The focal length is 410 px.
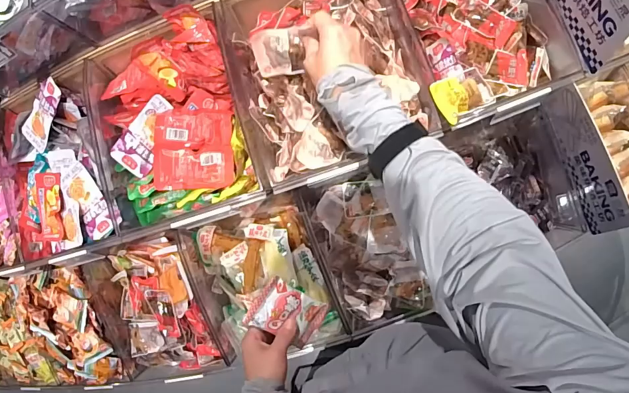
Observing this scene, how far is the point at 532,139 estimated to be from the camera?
2.462 feet

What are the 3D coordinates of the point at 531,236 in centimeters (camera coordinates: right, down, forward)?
(17.1, 3.8, 29.5)

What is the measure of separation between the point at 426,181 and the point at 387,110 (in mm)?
85

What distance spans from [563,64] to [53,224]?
90.1 centimetres

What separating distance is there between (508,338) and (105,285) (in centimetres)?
83.0

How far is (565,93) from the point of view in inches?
22.59

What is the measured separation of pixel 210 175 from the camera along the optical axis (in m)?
0.595

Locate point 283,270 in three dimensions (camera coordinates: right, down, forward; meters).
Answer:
(-0.064, 0.148, 0.807)

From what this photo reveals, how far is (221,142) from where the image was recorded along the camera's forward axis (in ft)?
1.998

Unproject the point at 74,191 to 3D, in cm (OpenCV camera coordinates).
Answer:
(-39.5, 1.0, 58.9)

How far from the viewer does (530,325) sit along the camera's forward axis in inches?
9.33

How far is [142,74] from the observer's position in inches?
22.93

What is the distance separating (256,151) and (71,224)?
0.347 metres

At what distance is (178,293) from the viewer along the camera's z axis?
0.770m

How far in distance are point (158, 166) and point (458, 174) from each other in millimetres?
424

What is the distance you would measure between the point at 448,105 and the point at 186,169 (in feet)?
1.247

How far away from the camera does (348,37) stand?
413 mm

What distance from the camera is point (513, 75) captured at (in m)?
0.572
